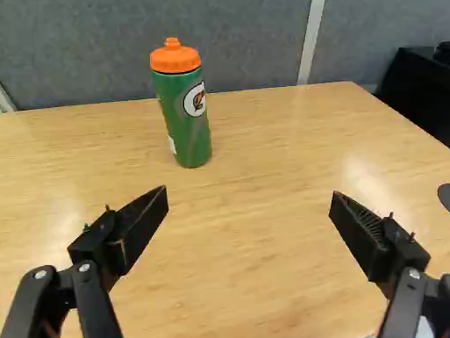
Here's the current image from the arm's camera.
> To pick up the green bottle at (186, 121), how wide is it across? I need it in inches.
2.7 in
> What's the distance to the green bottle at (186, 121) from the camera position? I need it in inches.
13.0 in
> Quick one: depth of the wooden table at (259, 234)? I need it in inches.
12.0 in
